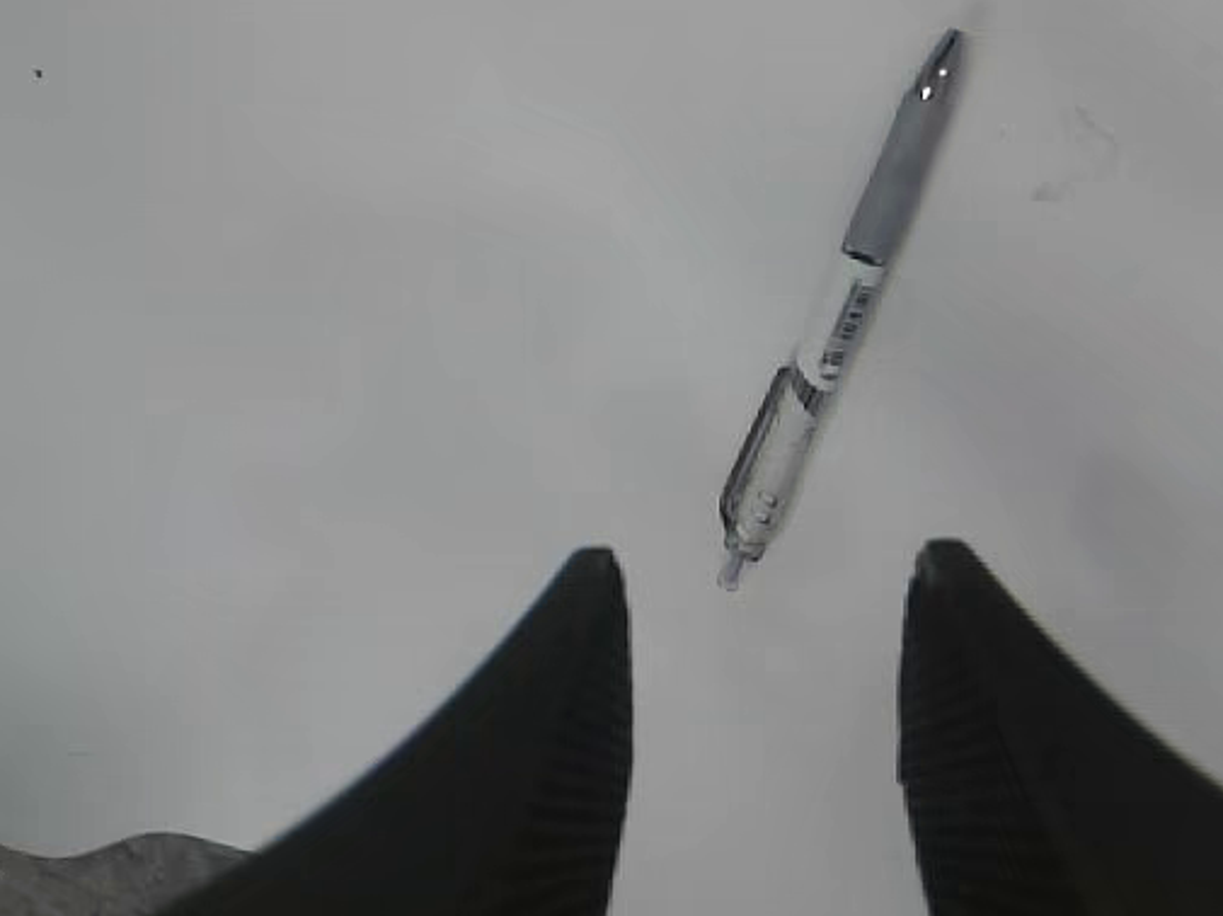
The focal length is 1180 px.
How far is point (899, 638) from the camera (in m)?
0.32
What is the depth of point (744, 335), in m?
0.31
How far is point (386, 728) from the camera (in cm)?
36.5
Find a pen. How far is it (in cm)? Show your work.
Position in the image: (831, 335)
Edge pixels: (719, 584), (958, 29)
Size in the image = sqrt((958 - 719)^2 + (584 - 29)^2) = 604 px
True size ≈ 15.7 cm
Distance = focal length * true size / size in the image = 1180 * 15.7 / 604 = 30.7 cm
